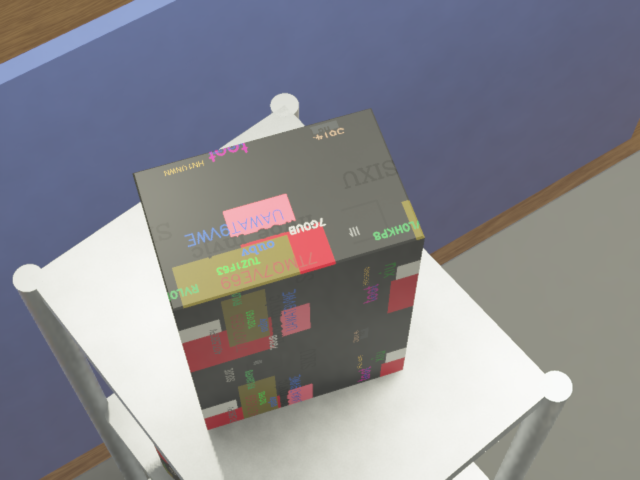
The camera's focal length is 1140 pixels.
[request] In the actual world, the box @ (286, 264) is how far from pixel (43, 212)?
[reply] approx. 798 millimeters
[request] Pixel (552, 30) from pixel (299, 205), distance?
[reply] approx. 1145 millimeters
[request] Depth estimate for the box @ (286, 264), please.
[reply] approx. 454 millimeters
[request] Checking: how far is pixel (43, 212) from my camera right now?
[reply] approx. 1202 millimeters
